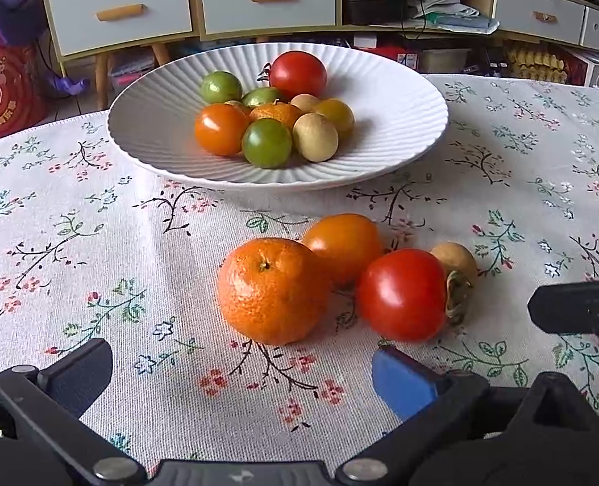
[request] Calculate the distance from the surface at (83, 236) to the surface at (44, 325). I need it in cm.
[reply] 6.1
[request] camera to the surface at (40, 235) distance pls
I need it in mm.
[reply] 209
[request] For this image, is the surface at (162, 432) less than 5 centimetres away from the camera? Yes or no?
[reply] No
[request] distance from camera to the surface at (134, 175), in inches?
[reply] 9.7
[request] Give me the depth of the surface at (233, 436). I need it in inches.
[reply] 5.3
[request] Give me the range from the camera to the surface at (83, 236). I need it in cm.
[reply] 20.9
